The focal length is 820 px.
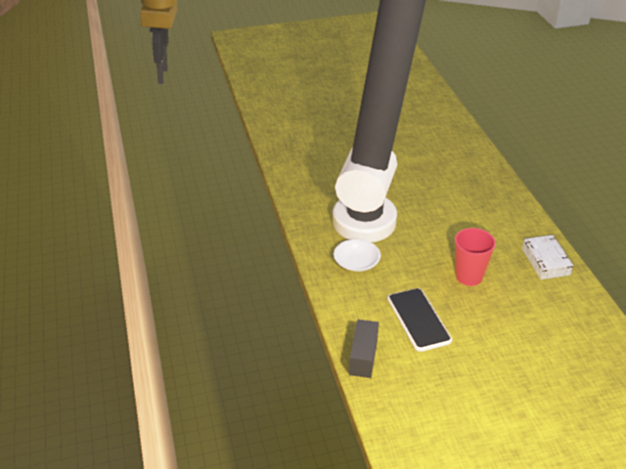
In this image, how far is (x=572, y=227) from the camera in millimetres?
3130

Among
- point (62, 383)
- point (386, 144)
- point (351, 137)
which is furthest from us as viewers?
point (62, 383)

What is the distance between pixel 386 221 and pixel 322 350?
1.069 metres

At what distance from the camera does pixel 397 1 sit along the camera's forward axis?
1.351 meters

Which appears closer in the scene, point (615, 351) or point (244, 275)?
point (615, 351)

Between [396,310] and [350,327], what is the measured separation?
94 mm

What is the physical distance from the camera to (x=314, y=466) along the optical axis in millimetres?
2323

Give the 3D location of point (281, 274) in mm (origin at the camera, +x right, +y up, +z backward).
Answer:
(-114, -142, -2932)

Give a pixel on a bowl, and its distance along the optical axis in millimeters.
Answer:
(357, 255), 1641 millimeters

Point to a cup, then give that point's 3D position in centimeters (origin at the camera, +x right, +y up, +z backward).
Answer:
(472, 263), at (30.0, -5.4, -153.0)

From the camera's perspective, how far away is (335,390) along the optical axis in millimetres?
2531

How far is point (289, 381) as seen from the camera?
2558mm

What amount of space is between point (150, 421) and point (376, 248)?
71.0cm

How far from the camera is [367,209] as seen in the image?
1627mm

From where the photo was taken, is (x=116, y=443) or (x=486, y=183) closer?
(x=486, y=183)

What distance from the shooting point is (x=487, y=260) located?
1.535 m

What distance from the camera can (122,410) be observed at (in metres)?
2.473

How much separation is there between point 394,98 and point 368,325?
413 mm

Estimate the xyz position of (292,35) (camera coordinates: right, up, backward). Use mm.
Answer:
(-58, 579, -2376)
